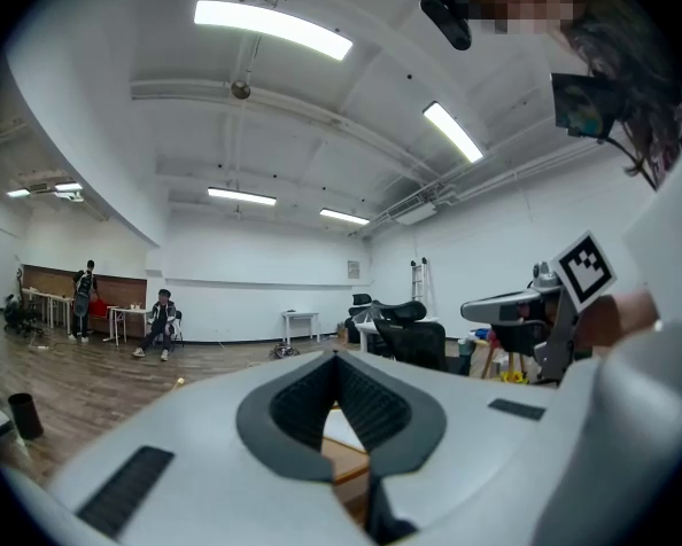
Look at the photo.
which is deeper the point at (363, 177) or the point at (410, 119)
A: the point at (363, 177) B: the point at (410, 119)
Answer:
A
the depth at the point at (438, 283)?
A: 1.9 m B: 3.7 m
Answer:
B
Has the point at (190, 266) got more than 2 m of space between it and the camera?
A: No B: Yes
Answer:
B
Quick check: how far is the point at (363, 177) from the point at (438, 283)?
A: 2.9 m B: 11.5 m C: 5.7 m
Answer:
A
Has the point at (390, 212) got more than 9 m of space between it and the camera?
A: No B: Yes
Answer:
A
